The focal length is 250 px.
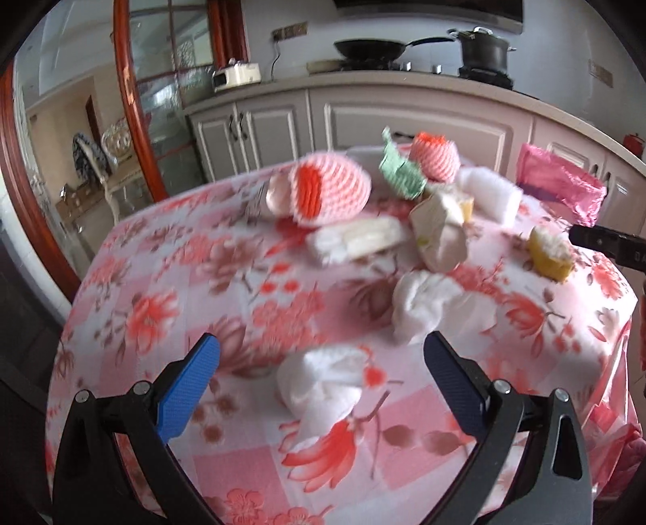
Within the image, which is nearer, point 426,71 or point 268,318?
point 268,318

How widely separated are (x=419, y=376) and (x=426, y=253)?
0.384 ft

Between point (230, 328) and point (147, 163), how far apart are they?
4.450 feet

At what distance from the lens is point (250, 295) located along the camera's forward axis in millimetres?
224

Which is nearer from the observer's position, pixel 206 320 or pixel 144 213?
pixel 206 320

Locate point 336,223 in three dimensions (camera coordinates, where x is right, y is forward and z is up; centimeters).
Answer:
(1.6, 25.3, 4.3)

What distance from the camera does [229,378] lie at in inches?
6.44

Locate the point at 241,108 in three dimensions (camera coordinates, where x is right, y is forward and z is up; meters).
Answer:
(-0.351, 0.891, 0.687)

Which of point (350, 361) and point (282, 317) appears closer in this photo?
point (350, 361)

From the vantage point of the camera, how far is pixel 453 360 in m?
0.082

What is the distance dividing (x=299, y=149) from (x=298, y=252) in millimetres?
795

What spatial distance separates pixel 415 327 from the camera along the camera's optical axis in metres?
0.150

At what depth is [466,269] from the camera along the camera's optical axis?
0.730 ft

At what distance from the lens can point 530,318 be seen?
167mm

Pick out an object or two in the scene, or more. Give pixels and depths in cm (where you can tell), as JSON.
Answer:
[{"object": "white wrapper", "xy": [359, 238], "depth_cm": 23.4}, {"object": "pink foam net", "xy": [323, 190]}, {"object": "green cloth", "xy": [400, 170], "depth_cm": 30.3}, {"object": "flowered tablecloth", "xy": [170, 283], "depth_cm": 24.7}, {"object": "crumpled tissue", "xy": [323, 382], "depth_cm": 10.7}, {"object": "paper packet", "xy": [438, 230], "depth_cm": 20.9}]

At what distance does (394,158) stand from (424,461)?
33.8 centimetres

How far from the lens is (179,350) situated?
182mm

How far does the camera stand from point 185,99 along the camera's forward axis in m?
1.140
